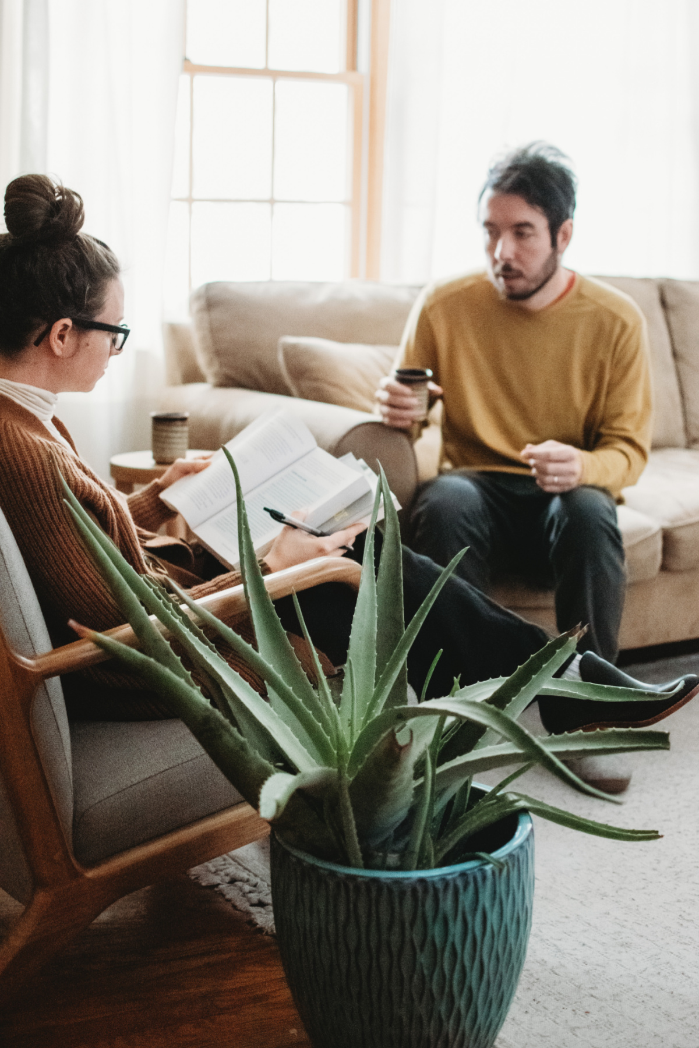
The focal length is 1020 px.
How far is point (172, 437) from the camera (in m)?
2.375
